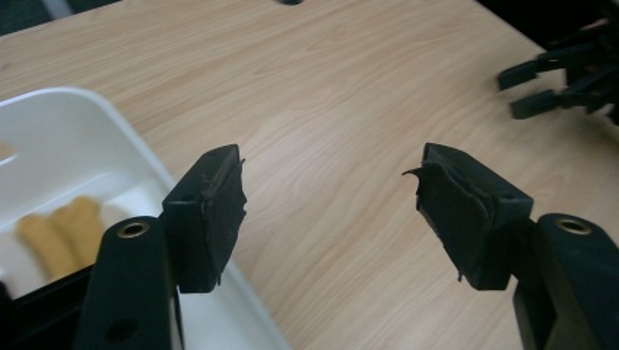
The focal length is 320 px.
Quick one: depth of the point at (127,44) in inches? -> 13.8 inches.
Estimate the true distance between the point at (403,113) and the point at (393,236). [inches] -> 5.9 inches.
the depth at the point at (443,120) in inches? -> 14.4 inches.
i need the depth for the point at (38,190)
[inches] -> 9.7 inches.
How much distance separates the camera from the point at (190,18) in inches? -> 15.2 inches.
how far away is the point at (393,236) from the camera in this shot
[inches] -> 11.2 inches.
What is the depth value of the point at (403,113) in inches? -> 14.2 inches.
Depth to the point at (310,242), please. [inches] -> 10.7 inches.
